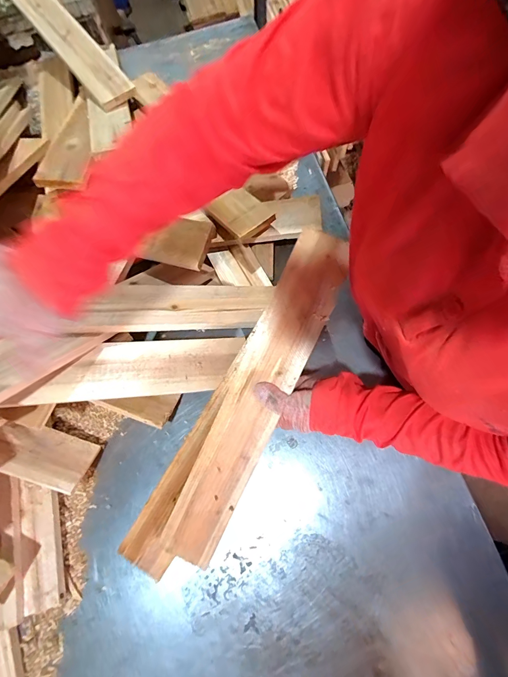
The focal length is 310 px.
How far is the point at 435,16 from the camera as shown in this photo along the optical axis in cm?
15.7

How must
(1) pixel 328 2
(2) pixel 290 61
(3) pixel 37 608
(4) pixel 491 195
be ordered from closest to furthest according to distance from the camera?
1. (4) pixel 491 195
2. (1) pixel 328 2
3. (2) pixel 290 61
4. (3) pixel 37 608

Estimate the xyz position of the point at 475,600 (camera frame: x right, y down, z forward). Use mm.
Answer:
(334, 395, 430)

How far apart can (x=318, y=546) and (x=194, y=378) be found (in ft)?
1.09

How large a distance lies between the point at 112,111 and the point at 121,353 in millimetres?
529

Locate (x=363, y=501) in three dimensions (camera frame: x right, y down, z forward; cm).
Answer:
(18.0, 26.9, 48.4)

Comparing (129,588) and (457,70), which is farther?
(129,588)

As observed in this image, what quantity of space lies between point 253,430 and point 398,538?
0.30 m

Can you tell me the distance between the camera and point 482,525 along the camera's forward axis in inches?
17.82

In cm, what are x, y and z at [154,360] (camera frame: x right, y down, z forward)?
(-14.2, 3.4, 44.4)

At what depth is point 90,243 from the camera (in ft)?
0.95

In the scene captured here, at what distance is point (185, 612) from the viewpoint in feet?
1.44

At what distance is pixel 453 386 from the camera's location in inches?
9.00

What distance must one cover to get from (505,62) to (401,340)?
0.569 feet

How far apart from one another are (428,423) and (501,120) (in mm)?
287

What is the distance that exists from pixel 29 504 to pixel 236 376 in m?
0.40

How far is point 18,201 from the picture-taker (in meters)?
0.62

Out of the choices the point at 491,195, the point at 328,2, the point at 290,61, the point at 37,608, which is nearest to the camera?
the point at 491,195

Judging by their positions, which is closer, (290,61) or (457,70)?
(457,70)

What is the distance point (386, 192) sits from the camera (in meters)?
0.23

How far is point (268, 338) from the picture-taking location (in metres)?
0.41

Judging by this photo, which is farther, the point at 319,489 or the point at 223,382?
the point at 319,489

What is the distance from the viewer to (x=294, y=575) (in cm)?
45.2
